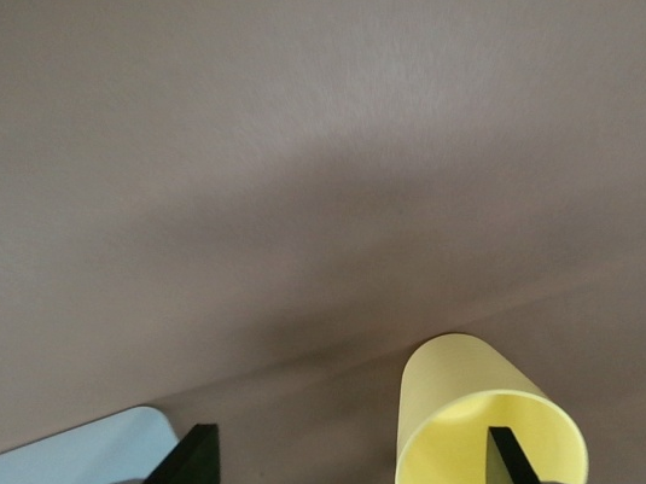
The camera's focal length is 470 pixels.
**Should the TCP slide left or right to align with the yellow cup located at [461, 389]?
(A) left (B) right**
(B)

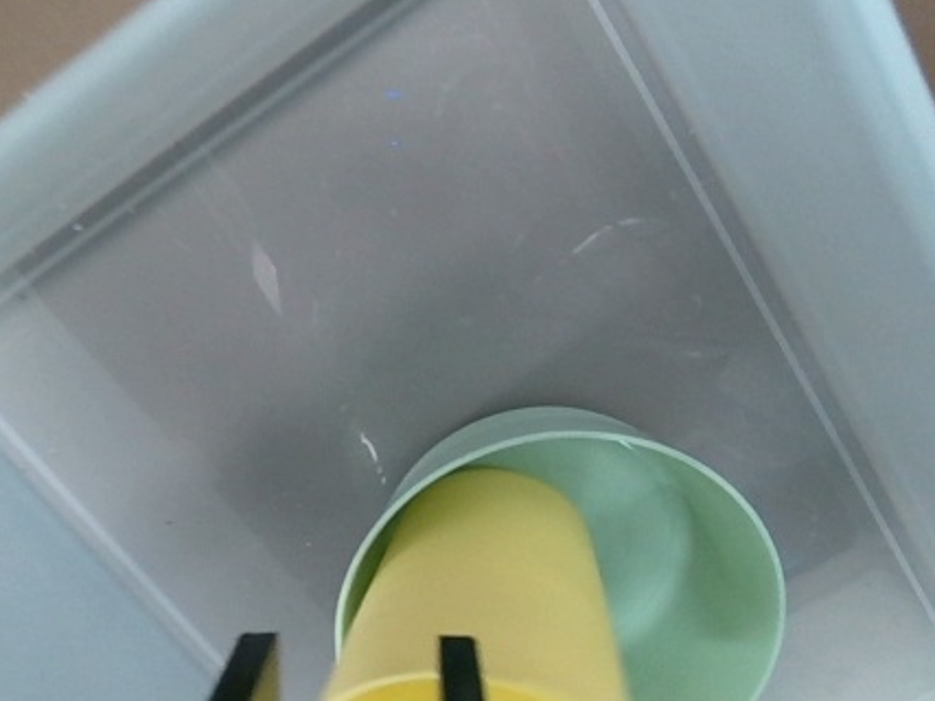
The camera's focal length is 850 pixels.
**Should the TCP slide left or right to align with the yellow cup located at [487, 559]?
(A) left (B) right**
(B)

